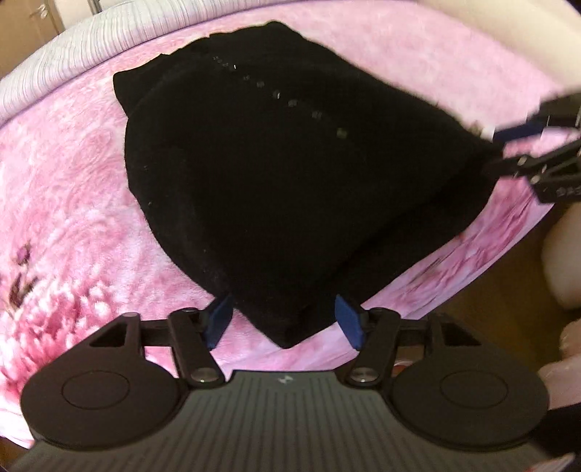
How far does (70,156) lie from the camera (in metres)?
0.34

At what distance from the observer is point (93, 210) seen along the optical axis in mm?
265

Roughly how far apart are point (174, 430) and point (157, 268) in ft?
0.67

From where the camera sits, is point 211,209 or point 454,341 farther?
point 211,209

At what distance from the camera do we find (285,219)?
0.709ft

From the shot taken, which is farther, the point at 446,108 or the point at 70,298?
the point at 446,108

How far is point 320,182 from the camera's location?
23.3 cm

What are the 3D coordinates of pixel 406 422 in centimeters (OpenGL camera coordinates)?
(2.5, -4.0, -4.1)

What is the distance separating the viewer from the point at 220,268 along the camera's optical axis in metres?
0.20

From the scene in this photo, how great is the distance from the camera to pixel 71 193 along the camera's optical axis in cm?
28.9

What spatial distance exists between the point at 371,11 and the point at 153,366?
1.06m

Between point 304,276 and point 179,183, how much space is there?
0.14m

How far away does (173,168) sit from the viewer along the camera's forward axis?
0.812 feet

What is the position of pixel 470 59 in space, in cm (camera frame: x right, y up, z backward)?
(48.0, 44.5, -46.4)

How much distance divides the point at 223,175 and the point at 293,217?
3.17 inches

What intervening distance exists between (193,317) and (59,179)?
41.6cm

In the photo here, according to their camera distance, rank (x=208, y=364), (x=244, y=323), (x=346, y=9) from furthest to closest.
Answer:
(x=346, y=9) > (x=244, y=323) > (x=208, y=364)

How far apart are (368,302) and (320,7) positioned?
948mm

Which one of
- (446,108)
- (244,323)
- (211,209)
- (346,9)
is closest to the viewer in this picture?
(244,323)

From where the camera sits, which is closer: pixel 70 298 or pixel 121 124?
pixel 70 298

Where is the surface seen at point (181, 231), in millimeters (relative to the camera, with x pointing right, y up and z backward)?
(-89, -1, -217)

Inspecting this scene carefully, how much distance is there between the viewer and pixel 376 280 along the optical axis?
0.21 meters

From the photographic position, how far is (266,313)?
0.620 ft
